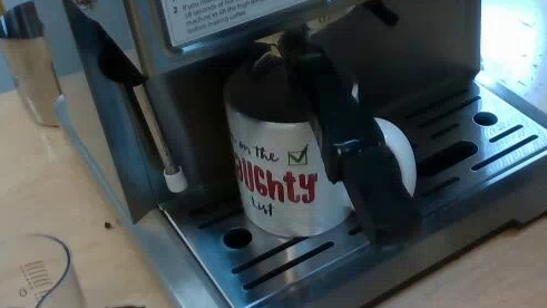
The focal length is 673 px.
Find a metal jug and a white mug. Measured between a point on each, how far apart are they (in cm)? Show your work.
Metal jug: at (26, 55), depth ≈ 57.0 cm
White mug: at (276, 178), depth ≈ 40.2 cm
Difference in the image plane ≈ 25.0 cm
Depth difference = 57.0 - 40.2 = 16.8 cm
Total distance = √(difference in the image plane² + depth difference²) = √(25.0² + 16.8²) = 30.1 cm
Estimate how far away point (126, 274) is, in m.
0.494
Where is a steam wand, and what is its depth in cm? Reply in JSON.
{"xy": [159, 142], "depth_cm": 41.5}
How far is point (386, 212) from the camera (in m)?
0.266
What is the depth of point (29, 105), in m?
0.611
